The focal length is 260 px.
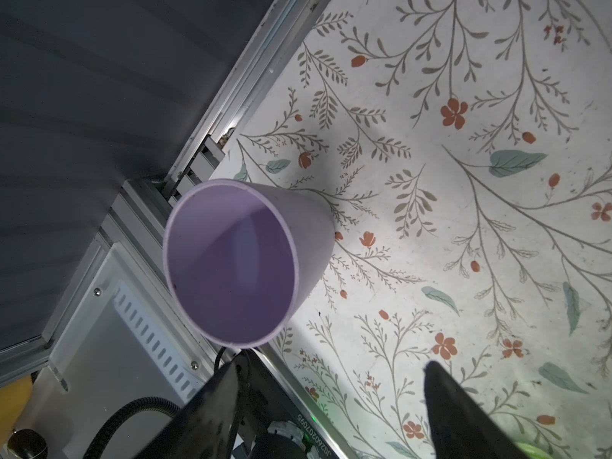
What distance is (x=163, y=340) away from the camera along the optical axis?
0.312 metres

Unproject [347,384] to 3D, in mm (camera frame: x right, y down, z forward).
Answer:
(39, 131, 230)

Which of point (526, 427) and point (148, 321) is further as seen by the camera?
point (148, 321)

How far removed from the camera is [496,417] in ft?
0.607

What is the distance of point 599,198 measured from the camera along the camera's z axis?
14.6 cm

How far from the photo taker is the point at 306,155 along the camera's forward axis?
0.218 m

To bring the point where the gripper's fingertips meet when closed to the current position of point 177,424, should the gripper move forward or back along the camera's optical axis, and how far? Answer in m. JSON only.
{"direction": "back", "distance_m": 0.025}

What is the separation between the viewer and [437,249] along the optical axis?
0.615ft

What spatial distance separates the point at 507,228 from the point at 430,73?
0.381 feet

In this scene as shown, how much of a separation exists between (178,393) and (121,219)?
0.200 meters

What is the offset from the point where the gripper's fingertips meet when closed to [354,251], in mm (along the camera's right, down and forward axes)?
(32, -33, 118)

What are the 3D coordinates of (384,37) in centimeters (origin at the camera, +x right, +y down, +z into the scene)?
(5.9, -13.2, 18.4)

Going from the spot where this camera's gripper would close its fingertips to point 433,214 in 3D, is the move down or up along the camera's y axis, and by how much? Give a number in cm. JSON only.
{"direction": "up", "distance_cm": 6.1}

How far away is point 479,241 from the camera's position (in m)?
0.176

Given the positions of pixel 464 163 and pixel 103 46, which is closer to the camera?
pixel 464 163

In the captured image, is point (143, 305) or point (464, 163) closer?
point (464, 163)

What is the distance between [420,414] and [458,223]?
152 mm

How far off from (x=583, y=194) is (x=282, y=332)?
9.87 inches

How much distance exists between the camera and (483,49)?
0.161 meters

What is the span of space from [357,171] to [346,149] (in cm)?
1.9

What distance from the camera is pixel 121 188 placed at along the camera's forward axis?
31.1cm

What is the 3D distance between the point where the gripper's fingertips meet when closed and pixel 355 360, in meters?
0.146

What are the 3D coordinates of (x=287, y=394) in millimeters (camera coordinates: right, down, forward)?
(-17, 152, 255)

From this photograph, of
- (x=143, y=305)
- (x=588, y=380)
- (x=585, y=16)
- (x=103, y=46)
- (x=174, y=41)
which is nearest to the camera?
(x=585, y=16)

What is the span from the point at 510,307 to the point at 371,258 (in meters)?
0.105

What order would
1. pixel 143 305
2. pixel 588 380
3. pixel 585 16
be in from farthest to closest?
pixel 143 305 → pixel 588 380 → pixel 585 16

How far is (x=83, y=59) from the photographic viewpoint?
0.203 m
